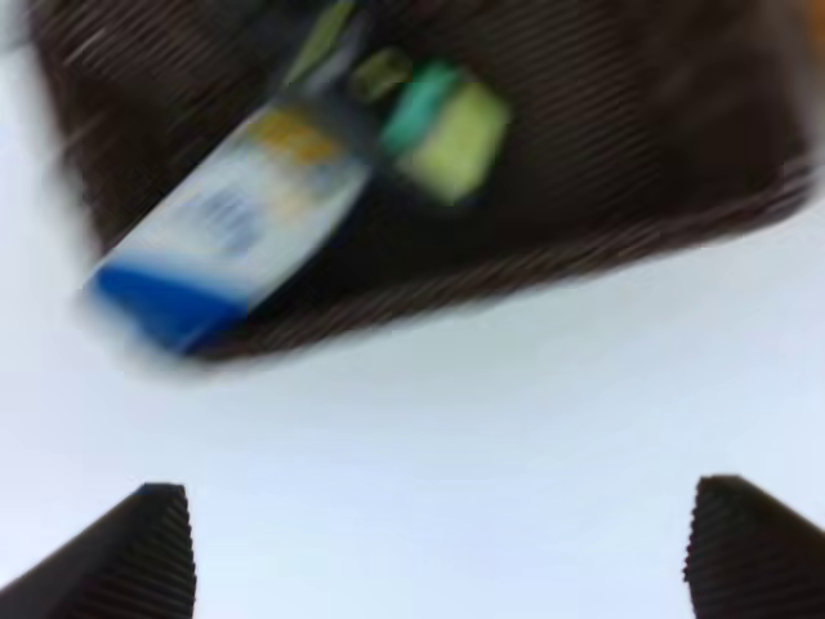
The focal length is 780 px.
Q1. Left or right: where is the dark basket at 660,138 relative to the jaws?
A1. right

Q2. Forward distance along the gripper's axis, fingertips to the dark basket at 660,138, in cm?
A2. It's 29.7 cm.

